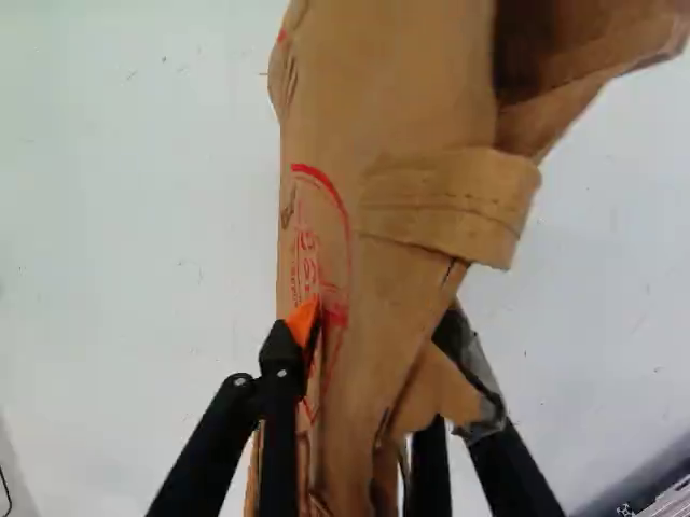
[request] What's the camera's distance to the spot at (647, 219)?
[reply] approximately 12.2 inches
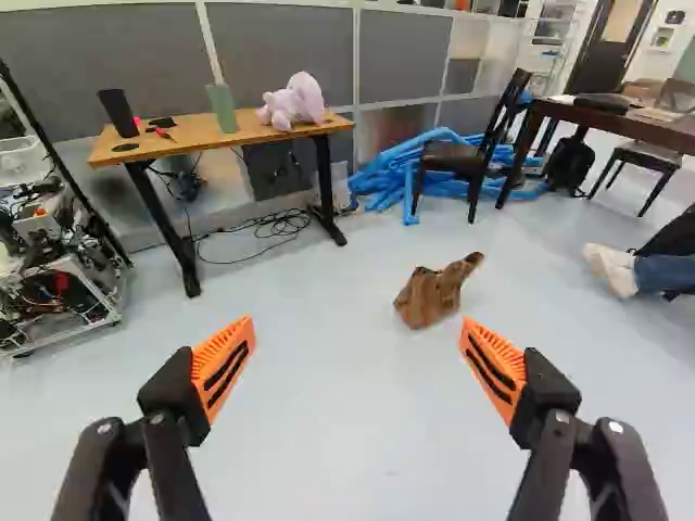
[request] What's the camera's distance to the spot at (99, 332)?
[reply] approximately 46.0 inches
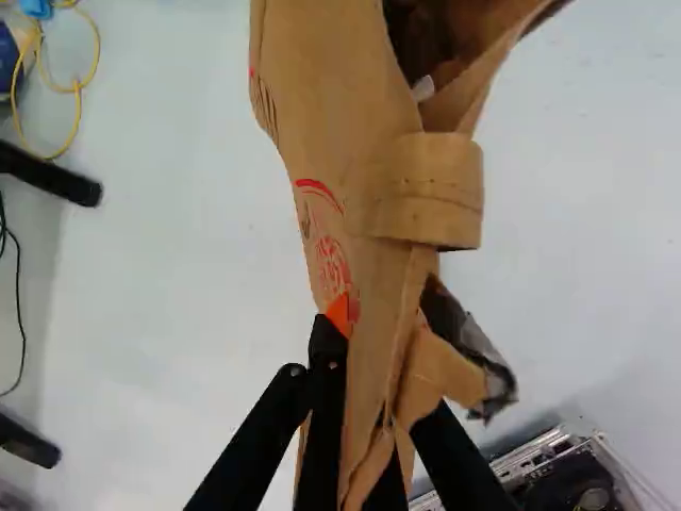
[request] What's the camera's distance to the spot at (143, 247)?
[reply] approximately 25.3 inches
